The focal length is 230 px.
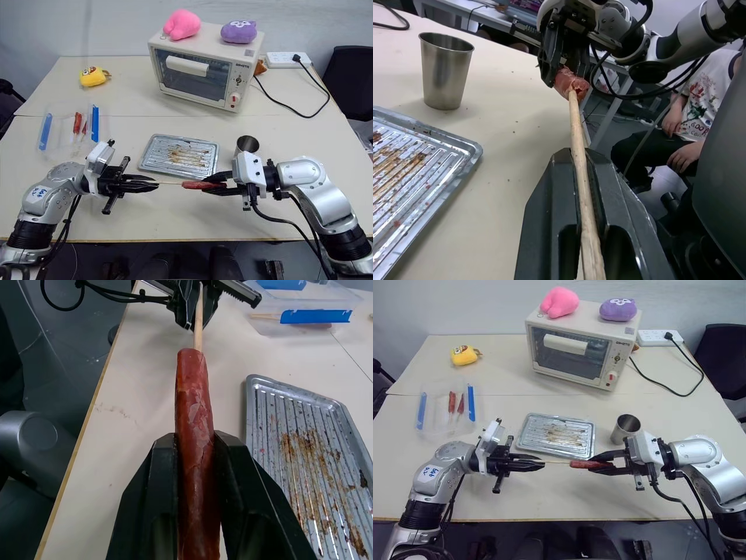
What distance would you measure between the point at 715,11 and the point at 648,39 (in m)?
0.085

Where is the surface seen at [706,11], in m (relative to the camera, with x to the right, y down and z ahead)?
(0.190, -0.169, 0.299)

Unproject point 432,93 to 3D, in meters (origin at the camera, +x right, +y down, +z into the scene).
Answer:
(-0.168, -0.061, 0.299)

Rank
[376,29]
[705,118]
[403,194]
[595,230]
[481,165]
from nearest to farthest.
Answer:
[595,230] < [403,194] < [481,165] < [376,29] < [705,118]

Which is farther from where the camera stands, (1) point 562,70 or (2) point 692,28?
(2) point 692,28

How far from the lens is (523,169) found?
0.839 feet

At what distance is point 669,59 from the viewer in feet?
1.159

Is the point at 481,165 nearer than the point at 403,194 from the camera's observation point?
No

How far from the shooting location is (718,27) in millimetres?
291

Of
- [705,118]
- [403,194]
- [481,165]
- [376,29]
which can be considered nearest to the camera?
[403,194]

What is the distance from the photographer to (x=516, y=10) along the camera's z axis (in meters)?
1.343

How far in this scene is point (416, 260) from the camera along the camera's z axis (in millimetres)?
151

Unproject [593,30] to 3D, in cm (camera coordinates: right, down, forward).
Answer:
(3.2, -10.9, 22.6)

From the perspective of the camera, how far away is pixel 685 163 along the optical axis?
88.2 cm

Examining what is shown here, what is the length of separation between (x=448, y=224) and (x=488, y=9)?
1.273 m

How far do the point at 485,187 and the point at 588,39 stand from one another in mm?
182

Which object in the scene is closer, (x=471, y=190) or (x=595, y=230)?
(x=595, y=230)

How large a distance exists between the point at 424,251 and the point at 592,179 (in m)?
0.149

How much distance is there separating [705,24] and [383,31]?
0.576 meters

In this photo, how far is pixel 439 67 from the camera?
0.283 meters

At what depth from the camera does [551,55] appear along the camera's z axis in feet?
0.673

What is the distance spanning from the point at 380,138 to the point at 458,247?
5.52 inches

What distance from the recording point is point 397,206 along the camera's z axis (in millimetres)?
174
